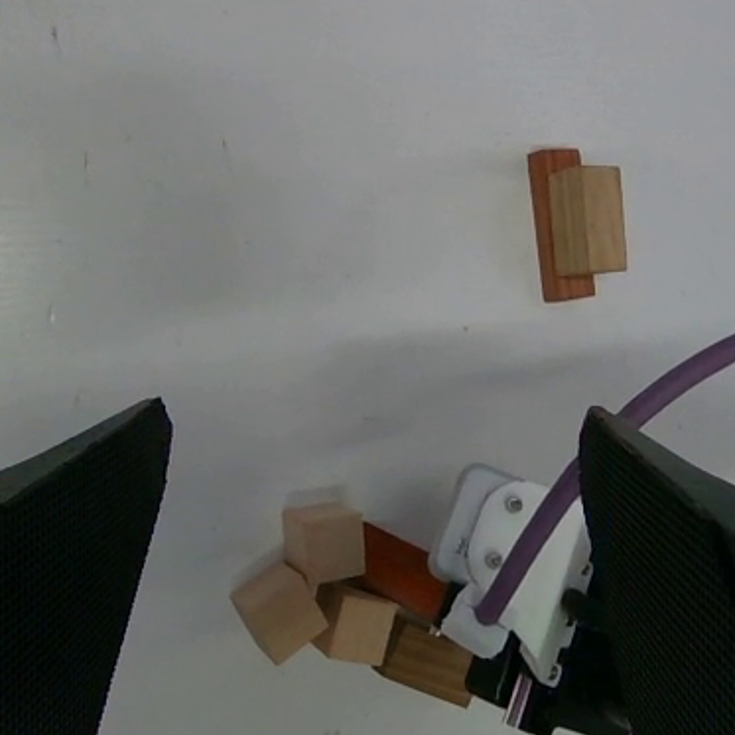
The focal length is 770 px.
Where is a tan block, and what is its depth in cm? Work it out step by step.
Location: (276, 605)
Opposite edges: (258, 577), (302, 645)
Span in pixels = sqrt((302 - 258)^2 + (645 - 577)^2) = 81 px
Actual span: about 3.7 cm
Distance = focal length * actual span / span in pixels = 770 * 3.7 / 81 = 35.2 cm
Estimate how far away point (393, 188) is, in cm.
41.7
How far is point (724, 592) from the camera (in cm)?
8.1
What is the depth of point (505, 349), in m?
0.451
